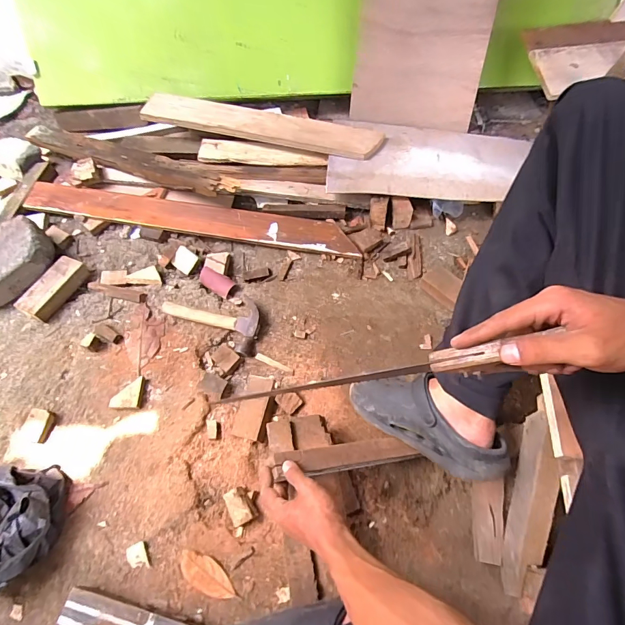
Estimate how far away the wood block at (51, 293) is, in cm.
86.6
